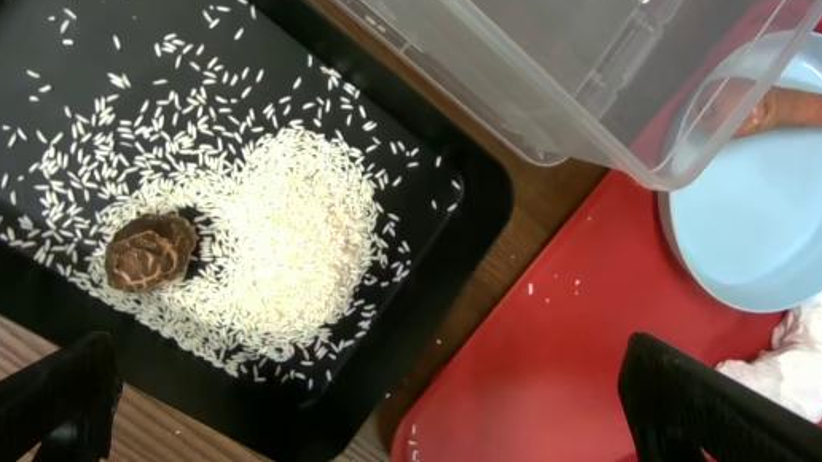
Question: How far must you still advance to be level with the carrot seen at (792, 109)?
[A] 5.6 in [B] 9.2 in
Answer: B

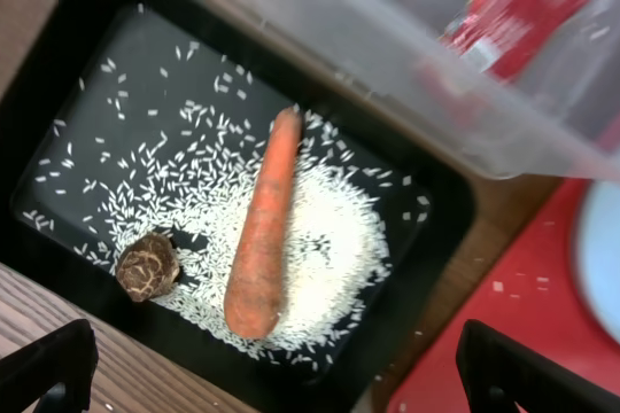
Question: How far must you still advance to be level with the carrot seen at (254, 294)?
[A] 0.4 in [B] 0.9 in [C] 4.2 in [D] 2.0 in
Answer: C

